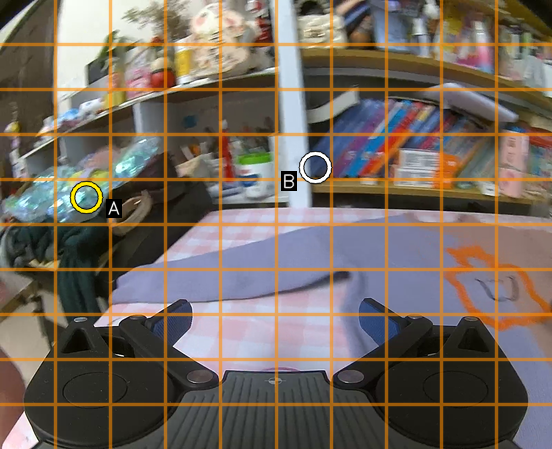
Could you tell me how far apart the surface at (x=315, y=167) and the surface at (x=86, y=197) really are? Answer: Roughly 47.4 centimetres.
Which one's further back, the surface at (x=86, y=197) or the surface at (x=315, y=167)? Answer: That would be the surface at (x=315, y=167).
